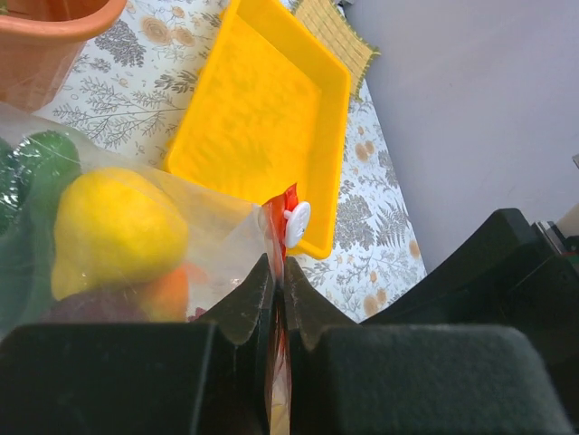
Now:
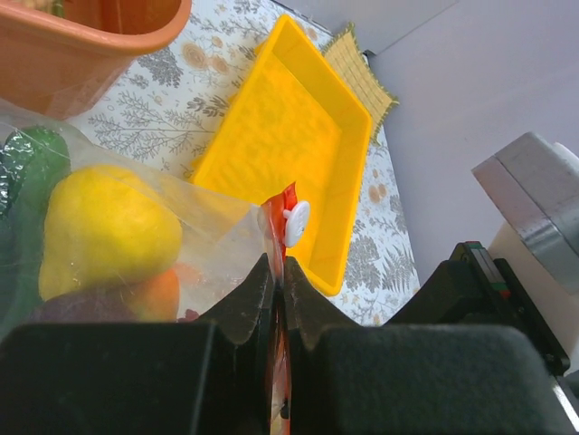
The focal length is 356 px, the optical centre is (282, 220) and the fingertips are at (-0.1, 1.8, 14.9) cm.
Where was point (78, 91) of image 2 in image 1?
[30, 84]
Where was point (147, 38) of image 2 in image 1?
[93, 19]
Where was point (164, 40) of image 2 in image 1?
[108, 18]
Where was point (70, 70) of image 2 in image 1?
[15, 64]
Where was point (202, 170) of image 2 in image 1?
[177, 149]
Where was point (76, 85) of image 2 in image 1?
[27, 79]
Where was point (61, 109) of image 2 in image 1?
[20, 104]
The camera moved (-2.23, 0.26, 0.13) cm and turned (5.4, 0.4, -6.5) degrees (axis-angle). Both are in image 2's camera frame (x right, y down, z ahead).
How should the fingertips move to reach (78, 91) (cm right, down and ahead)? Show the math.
Same point in image 1: (30, 84)
Lens distortion: small
Corrected for the turn = (30, 84) rotated by (-5.4, -0.4, 6.5) degrees = (50, 94)
Shift in x = 50 - 78 = -28 px
Pixels from centre = 50 - 282 = -232 px
Depth = (focal length × move right - pixels from centre × move ahead) / shift = (356 × (-2.23) - (-232) × 0.13) / (-28) = (-793.88 - (-30.16)) / (-28) = -763.72 / (-28) = 27.3 cm
Right of the camera ≈ -15.9 cm
Down from the camera ≈ -10.1 cm
Offset = (right, down, depth) - fingertips = (-15.9, -10.1, 27.3) - (-0.1, 1.8, 14.9) = (-15.8, -11.9, 12.4) cm
Between the fingers? no
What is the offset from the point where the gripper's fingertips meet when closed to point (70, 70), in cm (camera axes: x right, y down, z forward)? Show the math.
Same point in image 1: (15, 64)
Lens distortion: small
Corrected for the turn = (15, 64) rotated by (-5.4, -0.4, 6.5) degrees = (39, 74)
Shift in x = 39 - 70 = -31 px
Pixels from centre = 39 - 282 = -243 px
Depth = (focal length × move right - pixels from centre × move ahead) / shift = (356 × (-2.23) - (-243) × 0.13) / (-31) = (-793.88 - (-31.59)) / (-31) = -762.29 / (-31) = 24.6 cm
Right of the camera ≈ -14.9 cm
Down from the camera ≈ -10.5 cm
Offset = (right, down, depth) - fingertips = (-14.9, -10.5, 24.6) - (-0.1, 1.8, 14.9) = (-14.8, -12.3, 9.7) cm
Between the fingers? no
